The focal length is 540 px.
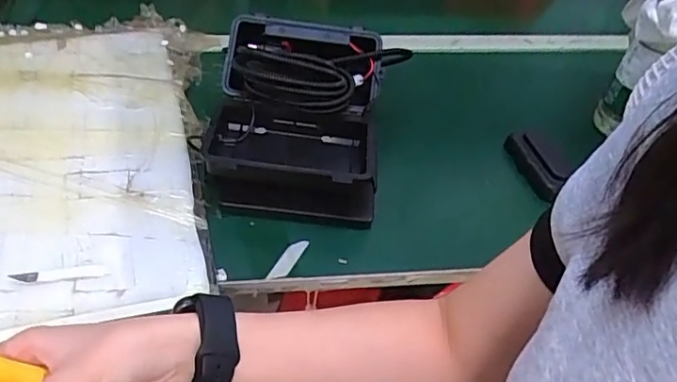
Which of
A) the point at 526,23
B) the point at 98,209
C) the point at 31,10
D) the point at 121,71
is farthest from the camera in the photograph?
the point at 526,23

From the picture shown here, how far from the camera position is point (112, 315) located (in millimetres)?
441

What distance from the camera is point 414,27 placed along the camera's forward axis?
3.793ft

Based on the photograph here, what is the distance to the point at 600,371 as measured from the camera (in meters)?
0.241

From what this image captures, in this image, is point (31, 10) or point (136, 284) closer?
point (136, 284)

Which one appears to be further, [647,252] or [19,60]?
[19,60]

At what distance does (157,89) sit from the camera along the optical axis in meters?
0.644

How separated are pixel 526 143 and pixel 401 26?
586 mm

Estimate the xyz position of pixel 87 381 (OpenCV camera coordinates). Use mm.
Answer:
(-133, 101, 276)

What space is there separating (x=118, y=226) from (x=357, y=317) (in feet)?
0.836

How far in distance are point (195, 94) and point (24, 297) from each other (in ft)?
1.047

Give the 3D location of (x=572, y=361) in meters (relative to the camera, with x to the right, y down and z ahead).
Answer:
(0.110, 0.080, 0.259)

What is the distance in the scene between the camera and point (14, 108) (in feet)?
1.949

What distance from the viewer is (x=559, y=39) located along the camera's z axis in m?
0.829

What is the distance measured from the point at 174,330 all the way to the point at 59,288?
0.191 metres

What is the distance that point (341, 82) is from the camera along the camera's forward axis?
1.889 ft

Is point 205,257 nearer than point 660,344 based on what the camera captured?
No

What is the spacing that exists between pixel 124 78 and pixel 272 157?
0.223 metres

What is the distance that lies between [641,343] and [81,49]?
27.44 inches

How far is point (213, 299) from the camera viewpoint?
0.350 m

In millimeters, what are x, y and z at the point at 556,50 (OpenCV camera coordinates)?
(322, -208, 817)

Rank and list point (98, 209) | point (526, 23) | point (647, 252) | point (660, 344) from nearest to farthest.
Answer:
1. point (660, 344)
2. point (647, 252)
3. point (98, 209)
4. point (526, 23)

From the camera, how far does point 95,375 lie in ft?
0.922
